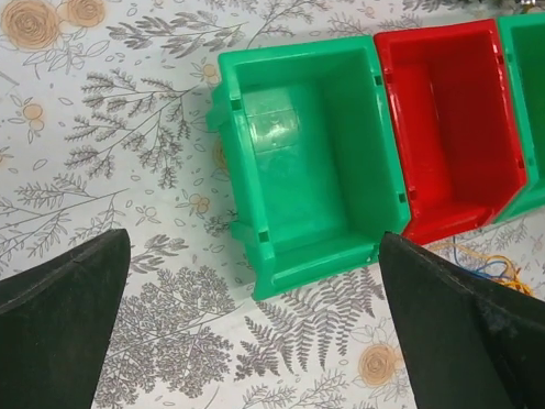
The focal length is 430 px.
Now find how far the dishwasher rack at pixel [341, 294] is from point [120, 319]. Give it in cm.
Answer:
Not in view.
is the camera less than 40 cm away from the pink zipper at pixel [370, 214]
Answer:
Not in the image.
For my depth test, please say which of point [65, 210] and point [303, 374] is the farther object.
Answer:
Point [303, 374].
